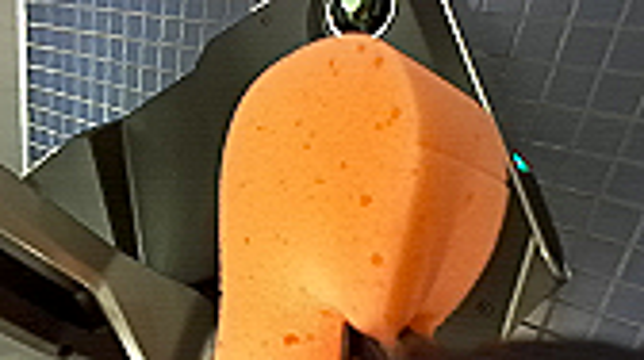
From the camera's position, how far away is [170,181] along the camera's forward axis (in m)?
0.408

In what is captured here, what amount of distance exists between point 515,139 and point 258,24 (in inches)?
14.97

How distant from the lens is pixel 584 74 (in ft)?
1.390

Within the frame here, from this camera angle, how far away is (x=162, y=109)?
0.422 m

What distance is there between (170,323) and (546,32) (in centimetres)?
53.8

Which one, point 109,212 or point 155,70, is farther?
point 155,70

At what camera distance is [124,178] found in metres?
0.438

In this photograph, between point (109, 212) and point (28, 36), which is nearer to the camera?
point (109, 212)

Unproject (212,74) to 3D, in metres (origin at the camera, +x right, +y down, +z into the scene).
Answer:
(-0.099, -0.108, 0.332)

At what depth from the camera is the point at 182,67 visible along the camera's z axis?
666 millimetres

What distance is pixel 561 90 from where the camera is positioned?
436 mm

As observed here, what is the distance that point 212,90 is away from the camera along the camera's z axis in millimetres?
332

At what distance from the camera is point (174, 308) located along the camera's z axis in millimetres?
259

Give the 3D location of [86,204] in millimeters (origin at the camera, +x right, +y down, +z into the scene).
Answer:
(-291, 28, 428)

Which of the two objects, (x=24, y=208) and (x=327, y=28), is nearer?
(x=24, y=208)

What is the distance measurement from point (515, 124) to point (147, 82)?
0.693 metres

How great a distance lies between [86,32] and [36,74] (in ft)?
0.739

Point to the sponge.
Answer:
(362, 201)
